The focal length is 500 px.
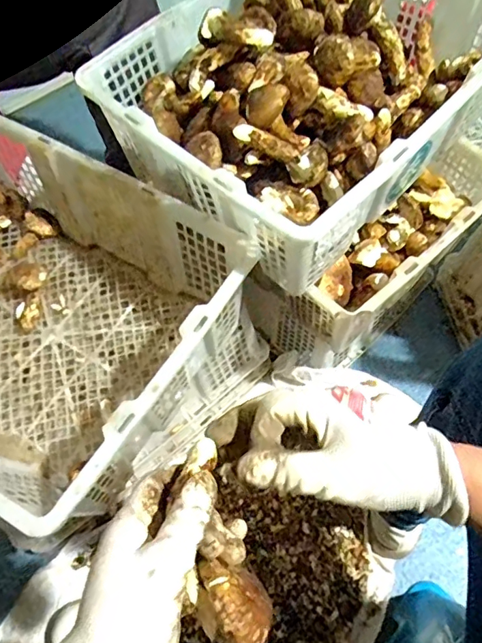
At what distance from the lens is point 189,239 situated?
0.60 meters

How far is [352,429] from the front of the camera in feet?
1.02

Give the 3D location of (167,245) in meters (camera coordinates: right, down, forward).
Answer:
(-0.092, -0.096, 0.641)

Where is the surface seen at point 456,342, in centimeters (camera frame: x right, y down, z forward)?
(40.9, 4.0, 91.0)

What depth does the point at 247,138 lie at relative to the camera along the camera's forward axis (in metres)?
0.54

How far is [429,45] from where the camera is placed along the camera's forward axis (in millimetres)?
711

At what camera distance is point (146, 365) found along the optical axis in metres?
0.67

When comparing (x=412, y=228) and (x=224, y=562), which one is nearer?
(x=224, y=562)

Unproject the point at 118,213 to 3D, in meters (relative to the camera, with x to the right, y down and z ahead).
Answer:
(-0.156, -0.139, 0.656)

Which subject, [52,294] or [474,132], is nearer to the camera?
[52,294]

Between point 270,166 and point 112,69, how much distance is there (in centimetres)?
21.7

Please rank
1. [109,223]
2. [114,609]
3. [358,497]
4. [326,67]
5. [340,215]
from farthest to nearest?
[109,223] > [326,67] > [340,215] > [358,497] > [114,609]

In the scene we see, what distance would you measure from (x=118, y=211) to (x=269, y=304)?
299 millimetres

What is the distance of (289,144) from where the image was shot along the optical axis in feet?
1.88

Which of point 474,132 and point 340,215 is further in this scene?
point 474,132

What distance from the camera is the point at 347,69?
55.3 centimetres

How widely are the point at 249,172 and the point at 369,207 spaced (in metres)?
0.16

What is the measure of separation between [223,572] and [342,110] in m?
0.50

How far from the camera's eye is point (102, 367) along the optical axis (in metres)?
0.67

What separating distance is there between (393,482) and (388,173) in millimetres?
321

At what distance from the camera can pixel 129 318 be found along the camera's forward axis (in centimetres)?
70.3

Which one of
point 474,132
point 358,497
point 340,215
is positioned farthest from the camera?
point 474,132

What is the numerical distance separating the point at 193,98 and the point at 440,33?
15.44 inches
